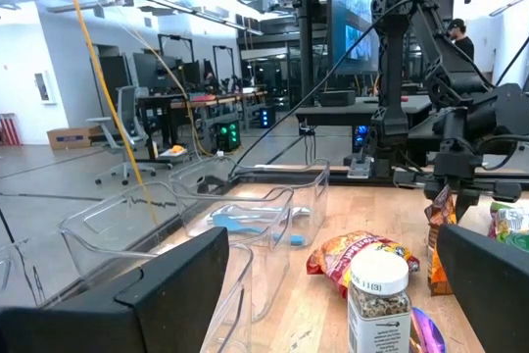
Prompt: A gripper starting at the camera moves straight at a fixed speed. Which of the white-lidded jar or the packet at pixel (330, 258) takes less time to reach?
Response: The white-lidded jar

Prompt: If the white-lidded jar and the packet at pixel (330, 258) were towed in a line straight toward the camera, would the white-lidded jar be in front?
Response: Yes

